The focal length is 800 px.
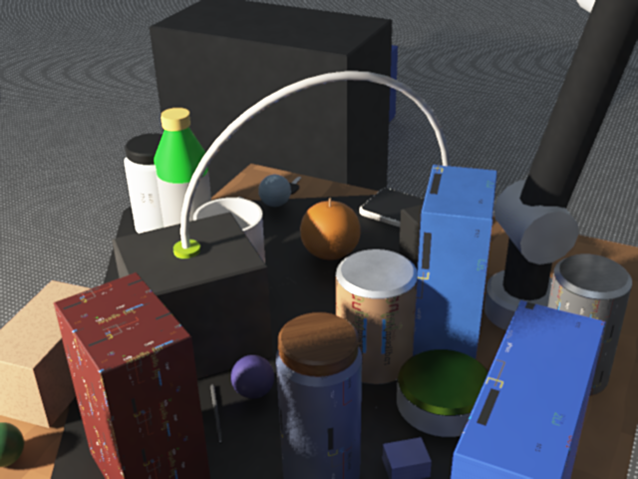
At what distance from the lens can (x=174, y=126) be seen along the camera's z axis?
862 millimetres

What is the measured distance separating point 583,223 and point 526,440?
2429 mm

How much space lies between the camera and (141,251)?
758mm

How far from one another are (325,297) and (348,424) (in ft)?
0.927

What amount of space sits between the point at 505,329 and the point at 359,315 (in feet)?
0.625

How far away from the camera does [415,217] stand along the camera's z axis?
0.883 metres

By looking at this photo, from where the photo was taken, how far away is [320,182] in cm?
110.1

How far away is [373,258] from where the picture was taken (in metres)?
0.746

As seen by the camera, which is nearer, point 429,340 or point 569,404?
point 569,404

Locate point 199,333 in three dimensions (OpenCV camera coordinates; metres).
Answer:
(-0.110, 0.087, 0.745)

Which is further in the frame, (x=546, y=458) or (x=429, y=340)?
(x=429, y=340)

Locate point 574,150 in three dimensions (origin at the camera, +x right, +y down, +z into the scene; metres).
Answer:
(0.232, -0.081, 0.728)

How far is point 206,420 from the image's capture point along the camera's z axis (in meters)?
0.728

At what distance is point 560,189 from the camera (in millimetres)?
747

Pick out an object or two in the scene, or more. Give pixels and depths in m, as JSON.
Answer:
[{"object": "can", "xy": [440, 391], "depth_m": 0.705}, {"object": "ball", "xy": [274, 190], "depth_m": 1.015}, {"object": "box", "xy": [36, 360], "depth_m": 0.694}]

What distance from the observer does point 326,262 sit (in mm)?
934

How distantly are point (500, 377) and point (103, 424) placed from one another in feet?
0.969

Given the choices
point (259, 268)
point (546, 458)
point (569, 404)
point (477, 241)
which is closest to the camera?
point (546, 458)
